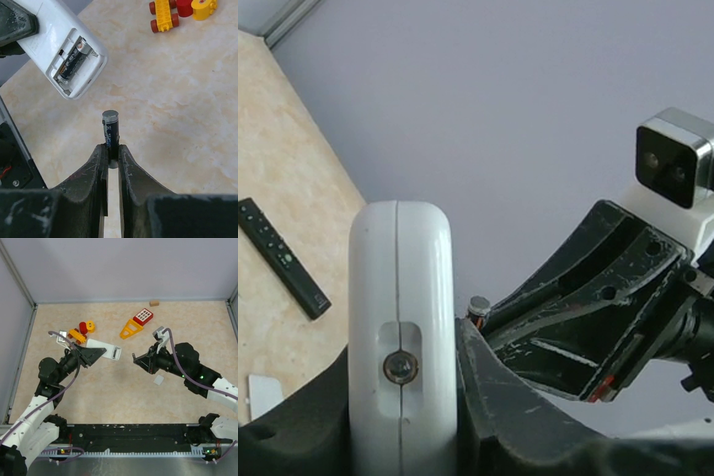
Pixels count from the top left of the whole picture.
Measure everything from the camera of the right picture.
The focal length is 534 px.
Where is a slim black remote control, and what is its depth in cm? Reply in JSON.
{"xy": [280, 257], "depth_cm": 57.6}
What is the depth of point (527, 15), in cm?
78.8
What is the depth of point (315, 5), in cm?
90.1
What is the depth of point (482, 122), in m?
0.835
